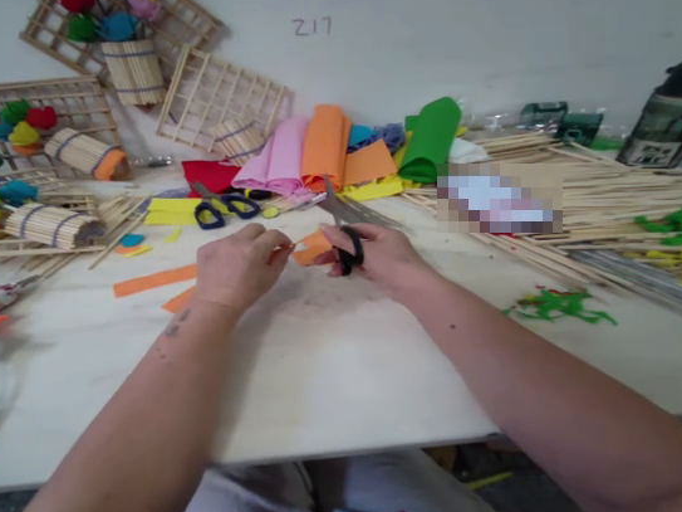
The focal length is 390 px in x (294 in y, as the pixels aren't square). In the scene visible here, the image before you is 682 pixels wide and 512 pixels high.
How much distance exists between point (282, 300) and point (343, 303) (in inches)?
2.44

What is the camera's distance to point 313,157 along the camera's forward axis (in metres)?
0.608

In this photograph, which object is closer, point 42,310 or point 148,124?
point 42,310

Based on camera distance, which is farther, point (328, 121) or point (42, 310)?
point (328, 121)

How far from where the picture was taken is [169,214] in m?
0.549

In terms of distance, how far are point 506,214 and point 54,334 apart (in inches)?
20.94

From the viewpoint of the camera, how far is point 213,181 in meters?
0.633

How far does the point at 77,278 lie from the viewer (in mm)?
426

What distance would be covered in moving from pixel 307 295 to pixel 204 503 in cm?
27.4

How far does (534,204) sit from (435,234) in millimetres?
119

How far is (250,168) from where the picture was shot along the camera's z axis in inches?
23.78

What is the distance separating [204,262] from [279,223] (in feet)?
0.735

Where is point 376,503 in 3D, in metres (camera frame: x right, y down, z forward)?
(0.033, 0.327, 0.402)

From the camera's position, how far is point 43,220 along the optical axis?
438 mm

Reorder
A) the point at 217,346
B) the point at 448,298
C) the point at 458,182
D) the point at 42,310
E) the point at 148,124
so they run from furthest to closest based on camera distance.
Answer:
the point at 148,124, the point at 458,182, the point at 42,310, the point at 448,298, the point at 217,346

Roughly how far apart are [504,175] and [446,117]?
21.8 centimetres

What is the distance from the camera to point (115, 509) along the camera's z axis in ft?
0.614

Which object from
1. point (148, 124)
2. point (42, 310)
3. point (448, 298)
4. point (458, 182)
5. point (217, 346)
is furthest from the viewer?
point (148, 124)

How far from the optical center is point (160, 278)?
43.2cm

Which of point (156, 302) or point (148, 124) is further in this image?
point (148, 124)

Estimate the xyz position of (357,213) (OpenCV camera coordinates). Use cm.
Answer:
(1.9, -7.8, 55.4)

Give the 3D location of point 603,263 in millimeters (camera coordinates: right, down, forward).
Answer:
(257, 9, 450)

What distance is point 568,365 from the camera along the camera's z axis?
0.278 meters
